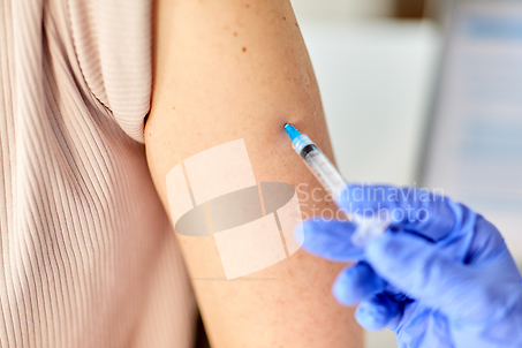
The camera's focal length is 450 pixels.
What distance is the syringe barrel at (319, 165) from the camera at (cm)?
The depth is 23.0 cm.
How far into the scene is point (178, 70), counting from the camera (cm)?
23.5 cm or so.
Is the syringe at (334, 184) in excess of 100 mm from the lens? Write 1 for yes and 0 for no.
1
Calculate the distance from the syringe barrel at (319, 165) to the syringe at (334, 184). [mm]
13 mm
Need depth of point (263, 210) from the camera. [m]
It's about 0.253 m away.
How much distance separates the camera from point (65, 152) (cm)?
About 24.5 cm.
